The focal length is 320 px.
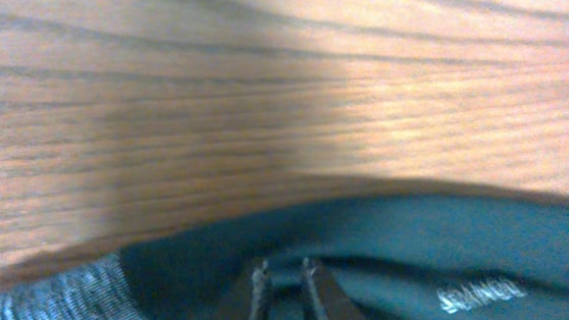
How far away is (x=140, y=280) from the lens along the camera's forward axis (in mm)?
115

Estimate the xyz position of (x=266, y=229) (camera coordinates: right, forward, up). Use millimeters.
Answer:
(-7, 127, -28)

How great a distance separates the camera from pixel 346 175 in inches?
5.52

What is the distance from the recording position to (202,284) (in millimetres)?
120

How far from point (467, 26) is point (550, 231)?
10.8cm

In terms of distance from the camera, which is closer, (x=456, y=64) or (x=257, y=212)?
(x=257, y=212)

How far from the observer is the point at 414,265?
0.140 meters

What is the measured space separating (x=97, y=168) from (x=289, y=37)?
0.310ft

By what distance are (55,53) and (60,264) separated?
79 mm

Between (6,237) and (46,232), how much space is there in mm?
13

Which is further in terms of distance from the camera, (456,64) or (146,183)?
(456,64)

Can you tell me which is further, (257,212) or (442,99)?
(442,99)

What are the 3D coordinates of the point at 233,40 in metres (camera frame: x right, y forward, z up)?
(-0.021, 0.134, 0.050)

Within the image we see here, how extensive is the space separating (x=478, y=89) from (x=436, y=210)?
66 millimetres

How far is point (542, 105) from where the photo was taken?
163 mm

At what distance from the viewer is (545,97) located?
164 mm

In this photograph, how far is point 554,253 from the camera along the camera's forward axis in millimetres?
151

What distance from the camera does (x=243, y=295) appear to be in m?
0.073

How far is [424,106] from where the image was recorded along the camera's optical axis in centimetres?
15.0

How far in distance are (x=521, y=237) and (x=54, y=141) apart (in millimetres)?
205

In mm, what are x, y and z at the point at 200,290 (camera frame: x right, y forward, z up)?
(-32, 120, -49)
